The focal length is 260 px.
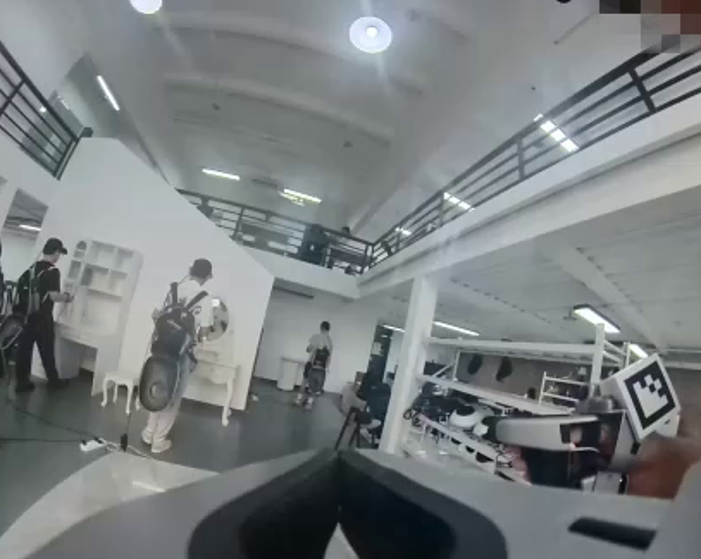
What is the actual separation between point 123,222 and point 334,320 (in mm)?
4471

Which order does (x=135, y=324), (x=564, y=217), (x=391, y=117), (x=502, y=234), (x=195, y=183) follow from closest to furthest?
(x=564, y=217)
(x=502, y=234)
(x=135, y=324)
(x=391, y=117)
(x=195, y=183)

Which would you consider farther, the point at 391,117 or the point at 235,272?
the point at 391,117

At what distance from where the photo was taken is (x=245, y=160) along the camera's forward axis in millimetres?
7083

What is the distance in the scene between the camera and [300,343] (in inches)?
219.38

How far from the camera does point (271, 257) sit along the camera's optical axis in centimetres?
519.6

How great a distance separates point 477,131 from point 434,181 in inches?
67.64

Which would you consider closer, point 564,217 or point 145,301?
point 564,217

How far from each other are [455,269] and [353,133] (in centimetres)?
433.4

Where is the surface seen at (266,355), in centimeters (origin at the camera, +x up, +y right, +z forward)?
(-164.3, -186.9, 535.6)

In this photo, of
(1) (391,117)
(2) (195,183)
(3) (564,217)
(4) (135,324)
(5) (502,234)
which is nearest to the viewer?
(3) (564,217)

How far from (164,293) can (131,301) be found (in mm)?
496

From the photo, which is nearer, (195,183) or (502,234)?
(502,234)

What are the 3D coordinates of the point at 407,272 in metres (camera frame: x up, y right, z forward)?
(0.110, 0.826, 3.771)

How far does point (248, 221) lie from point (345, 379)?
4224 millimetres

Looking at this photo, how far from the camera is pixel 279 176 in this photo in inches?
296.03

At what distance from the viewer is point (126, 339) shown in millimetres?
2807

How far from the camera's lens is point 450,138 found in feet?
15.778

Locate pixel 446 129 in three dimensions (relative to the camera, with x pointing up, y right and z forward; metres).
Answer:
(2.920, 1.837, 4.666)

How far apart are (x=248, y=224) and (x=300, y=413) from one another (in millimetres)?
4026

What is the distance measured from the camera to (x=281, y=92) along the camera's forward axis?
4.940 meters

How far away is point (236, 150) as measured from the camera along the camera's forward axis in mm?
6721

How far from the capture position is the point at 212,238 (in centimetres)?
351.4
